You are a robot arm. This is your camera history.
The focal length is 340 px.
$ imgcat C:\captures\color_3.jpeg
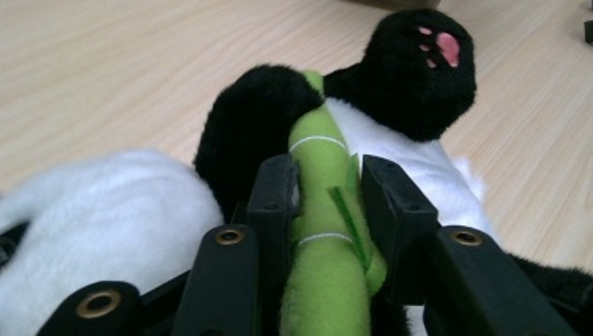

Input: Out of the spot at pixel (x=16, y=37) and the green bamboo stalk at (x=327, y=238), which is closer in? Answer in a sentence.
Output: Checking the spot at pixel (x=16, y=37) against the green bamboo stalk at (x=327, y=238), the one with less depth is the green bamboo stalk at (x=327, y=238).
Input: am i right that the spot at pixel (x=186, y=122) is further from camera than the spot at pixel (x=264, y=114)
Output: Yep.
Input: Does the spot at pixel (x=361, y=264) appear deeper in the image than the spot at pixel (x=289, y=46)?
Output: Nope.
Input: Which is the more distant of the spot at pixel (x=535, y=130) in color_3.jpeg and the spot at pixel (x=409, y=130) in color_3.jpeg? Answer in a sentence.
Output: Of the spot at pixel (x=535, y=130) in color_3.jpeg and the spot at pixel (x=409, y=130) in color_3.jpeg, the one farther from the camera is the spot at pixel (x=535, y=130) in color_3.jpeg.
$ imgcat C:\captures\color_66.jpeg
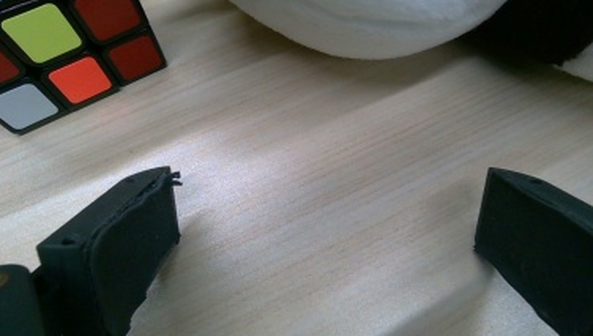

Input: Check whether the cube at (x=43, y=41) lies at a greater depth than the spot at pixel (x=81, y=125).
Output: Nope.
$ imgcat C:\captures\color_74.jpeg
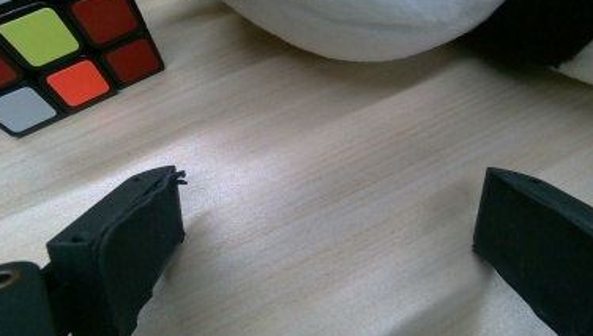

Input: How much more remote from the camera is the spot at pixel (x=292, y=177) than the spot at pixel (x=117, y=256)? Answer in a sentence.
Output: From the viewpoint, the spot at pixel (x=292, y=177) is farther than the spot at pixel (x=117, y=256) by approximately 1.9 inches.
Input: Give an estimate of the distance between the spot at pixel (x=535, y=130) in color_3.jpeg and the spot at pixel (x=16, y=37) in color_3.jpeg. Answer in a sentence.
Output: The 3D distance between the spot at pixel (x=535, y=130) in color_3.jpeg and the spot at pixel (x=16, y=37) in color_3.jpeg comes to 17.4 inches.
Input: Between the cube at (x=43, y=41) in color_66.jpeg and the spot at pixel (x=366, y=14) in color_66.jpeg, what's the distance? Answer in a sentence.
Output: The cube at (x=43, y=41) in color_66.jpeg and the spot at pixel (x=366, y=14) in color_66.jpeg sit about 3.5 inches from each other.
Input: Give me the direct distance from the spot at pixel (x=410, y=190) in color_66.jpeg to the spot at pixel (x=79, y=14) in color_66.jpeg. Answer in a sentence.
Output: distance from the spot at pixel (x=410, y=190) in color_66.jpeg to the spot at pixel (x=79, y=14) in color_66.jpeg is roughly 4.3 inches
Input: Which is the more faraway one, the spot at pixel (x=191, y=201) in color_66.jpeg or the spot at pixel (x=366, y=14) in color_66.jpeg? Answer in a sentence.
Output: Depth comparison of the spot at pixel (x=191, y=201) in color_66.jpeg and the spot at pixel (x=366, y=14) in color_66.jpeg: the farther is the spot at pixel (x=191, y=201) in color_66.jpeg.
